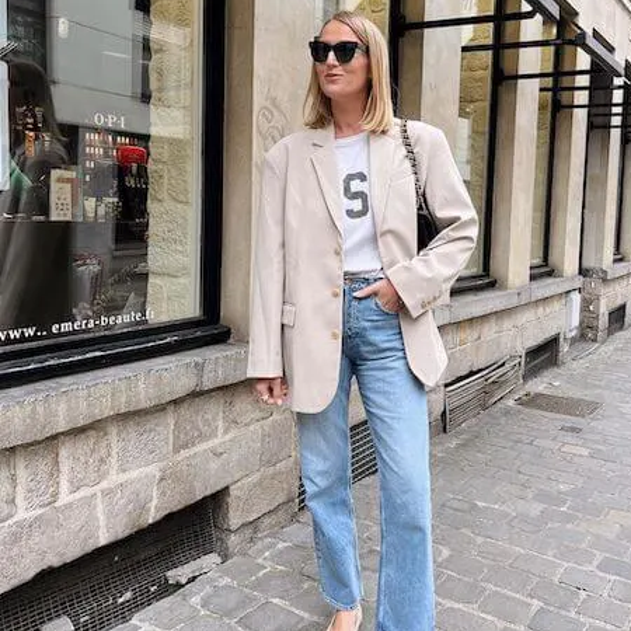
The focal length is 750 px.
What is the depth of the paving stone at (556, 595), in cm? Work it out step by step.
Endpoints: (528, 592), (583, 599)
Actual size ~ 23.6 cm
Apparent size = sqrt((583 - 528)**2 + (599 - 592)**2) = 55 px
Depth = focal length * actual size / apparent size = 750 * 23.6 / 55 = 321.8 cm
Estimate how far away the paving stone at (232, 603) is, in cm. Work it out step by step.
Endpoints: (205, 593), (252, 607)
Actual size ~ 20.3 cm
Apparent size = sqrt((252 - 205)**2 + (607 - 593)**2) = 49 px
Depth = focal length * actual size / apparent size = 750 * 20.3 / 49 = 310.7 cm
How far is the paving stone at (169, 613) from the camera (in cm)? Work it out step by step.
Endpoints: (137, 625), (191, 599)
Actual size ~ 23.8 cm
Apparent size = sqrt((191 - 137)**2 + (625 - 599)**2) = 60 px
Depth = focal length * actual size / apparent size = 750 * 23.8 / 60 = 297.5 cm
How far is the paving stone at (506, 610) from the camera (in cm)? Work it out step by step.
Endpoints: (481, 601), (532, 614)
Actual size ~ 21.7 cm
Apparent size = sqrt((532 - 481)**2 + (614 - 601)**2) = 53 px
Depth = focal length * actual size / apparent size = 750 * 21.7 / 53 = 307.1 cm
